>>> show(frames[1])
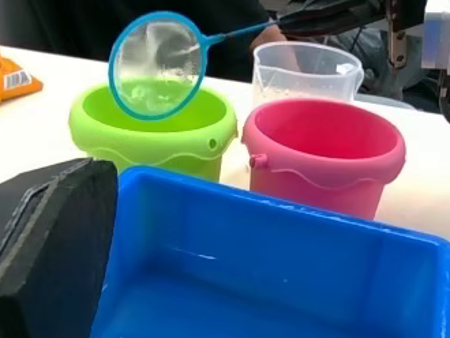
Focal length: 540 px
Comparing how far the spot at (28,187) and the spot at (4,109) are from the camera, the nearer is the spot at (28,187).
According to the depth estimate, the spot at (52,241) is 7 centimeters from the camera.
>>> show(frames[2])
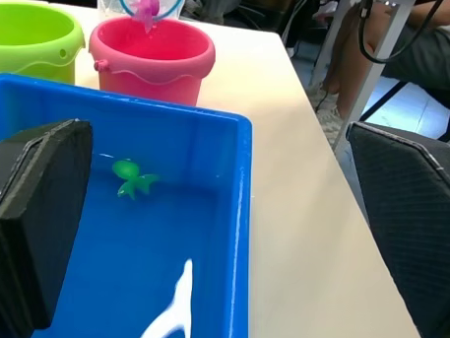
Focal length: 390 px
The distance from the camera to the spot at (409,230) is 8 centimeters.
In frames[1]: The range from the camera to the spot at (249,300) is 33 centimeters.
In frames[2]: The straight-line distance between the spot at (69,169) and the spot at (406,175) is 7 centimeters.
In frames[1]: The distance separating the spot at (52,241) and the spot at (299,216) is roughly 24 centimeters.
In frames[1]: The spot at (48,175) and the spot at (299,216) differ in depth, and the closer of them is the spot at (48,175).
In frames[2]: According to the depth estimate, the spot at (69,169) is 8 centimeters from the camera.
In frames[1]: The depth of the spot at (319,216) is 29 centimeters.
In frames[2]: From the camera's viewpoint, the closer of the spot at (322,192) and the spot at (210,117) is the spot at (210,117).
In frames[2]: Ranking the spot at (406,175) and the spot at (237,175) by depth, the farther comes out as the spot at (237,175).
